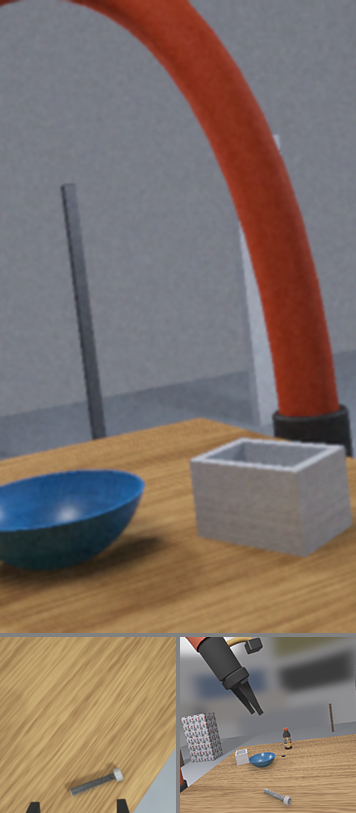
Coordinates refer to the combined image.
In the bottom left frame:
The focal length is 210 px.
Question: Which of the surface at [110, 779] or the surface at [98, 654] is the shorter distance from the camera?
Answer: the surface at [110, 779]

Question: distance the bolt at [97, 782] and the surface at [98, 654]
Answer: 11.3 in

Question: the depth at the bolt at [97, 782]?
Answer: 15.6 in

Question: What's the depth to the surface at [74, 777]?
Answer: 16.6 in

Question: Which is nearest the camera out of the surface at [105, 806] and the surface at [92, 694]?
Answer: the surface at [105, 806]

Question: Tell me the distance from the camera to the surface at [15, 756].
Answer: 17.5 in

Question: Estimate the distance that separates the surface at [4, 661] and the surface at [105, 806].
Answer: 15.6 in

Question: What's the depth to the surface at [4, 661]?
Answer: 20.1 in

